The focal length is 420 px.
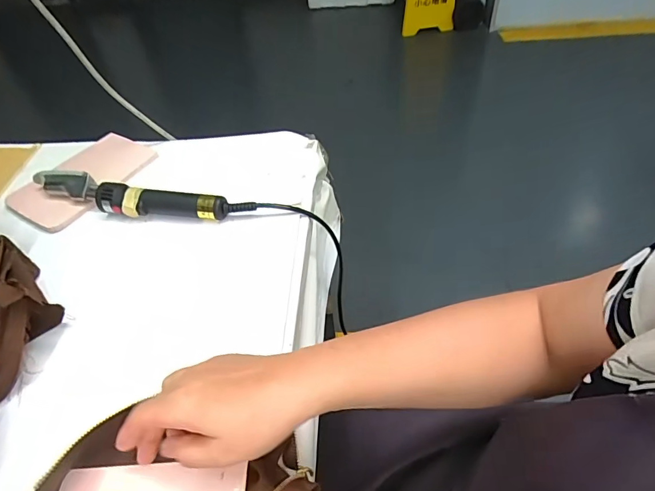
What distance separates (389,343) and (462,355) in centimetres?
5.6

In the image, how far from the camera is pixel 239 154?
2.001 feet

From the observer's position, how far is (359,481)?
47.9 cm

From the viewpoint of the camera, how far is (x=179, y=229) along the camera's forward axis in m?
0.51

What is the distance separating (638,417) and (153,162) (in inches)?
23.68

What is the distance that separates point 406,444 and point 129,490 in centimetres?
28.7

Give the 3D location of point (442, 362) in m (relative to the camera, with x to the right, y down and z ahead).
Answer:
(0.086, 0.088, 0.319)

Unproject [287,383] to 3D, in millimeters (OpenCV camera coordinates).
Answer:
(-28, 95, 293)

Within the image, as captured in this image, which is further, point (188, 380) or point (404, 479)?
point (404, 479)

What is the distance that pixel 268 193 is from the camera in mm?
599

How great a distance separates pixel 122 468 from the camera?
339mm

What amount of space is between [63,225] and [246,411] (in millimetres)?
397

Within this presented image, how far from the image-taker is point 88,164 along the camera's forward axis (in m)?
0.65

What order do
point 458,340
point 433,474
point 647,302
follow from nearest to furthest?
point 647,302, point 458,340, point 433,474

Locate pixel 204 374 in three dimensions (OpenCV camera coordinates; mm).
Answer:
(-87, 91, 301)

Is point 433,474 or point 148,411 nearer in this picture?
point 148,411

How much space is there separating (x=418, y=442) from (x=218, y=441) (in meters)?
0.28

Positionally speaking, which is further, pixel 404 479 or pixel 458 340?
pixel 404 479

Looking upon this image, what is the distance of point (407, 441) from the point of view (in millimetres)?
480

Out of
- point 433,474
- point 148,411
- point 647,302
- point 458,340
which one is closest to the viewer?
point 647,302

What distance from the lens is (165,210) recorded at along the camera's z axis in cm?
51.6

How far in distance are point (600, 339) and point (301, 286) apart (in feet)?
1.16

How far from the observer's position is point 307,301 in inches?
22.73
